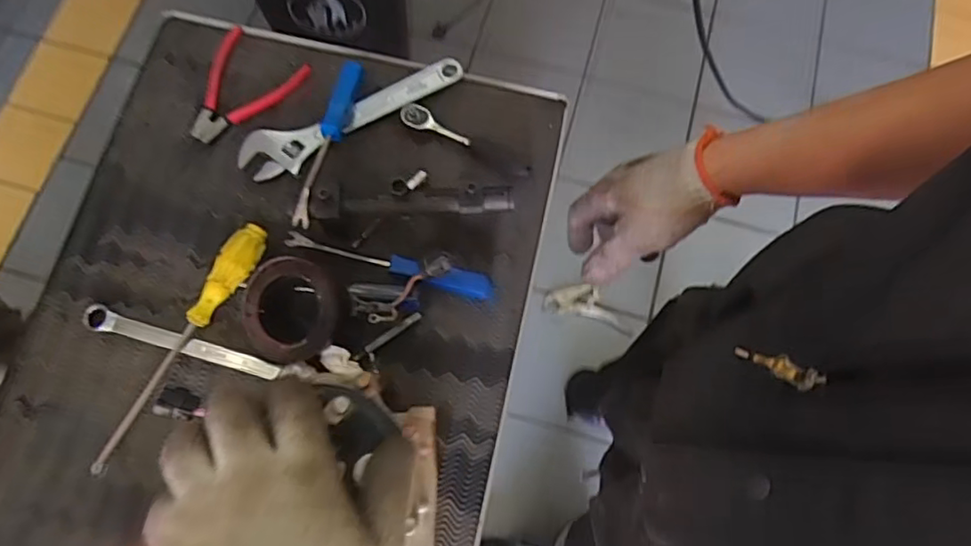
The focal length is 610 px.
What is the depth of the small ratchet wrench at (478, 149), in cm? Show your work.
Opposite edges: (400, 110), (530, 175)
Physical span across the line of sight ~ 14.7 cm
Span in the image = sqrt((530 - 400)**2 + (175 - 110)**2) = 145 px
Distance = focal length * physical span / span in the image = 610 * 14.7 / 145 = 61.8 cm
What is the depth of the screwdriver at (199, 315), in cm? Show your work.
Opposite edges: (259, 225), (93, 475)
Physical span across the line of sight ~ 27.1 cm
Span in the image = sqrt((259 - 93)**2 + (475 - 225)**2) = 300 px
Distance = focal length * physical span / span in the image = 610 * 27.1 / 300 = 55.1 cm
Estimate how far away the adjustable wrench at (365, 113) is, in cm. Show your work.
Opposite edges: (236, 163), (463, 75)
Physical span across the line of sight ~ 25.0 cm
Span in the image = sqrt((463 - 236)**2 + (163 - 75)**2) = 243 px
Distance = focal length * physical span / span in the image = 610 * 25.0 / 243 = 62.8 cm
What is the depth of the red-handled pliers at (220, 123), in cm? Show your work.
Opposite edges: (243, 33), (189, 133)
Physical span across the line of sight ~ 11.6 cm
Span in the image = sqrt((243 - 189)**2 + (133 - 33)**2) = 114 px
Distance = focal length * physical span / span in the image = 610 * 11.6 / 114 = 62.1 cm
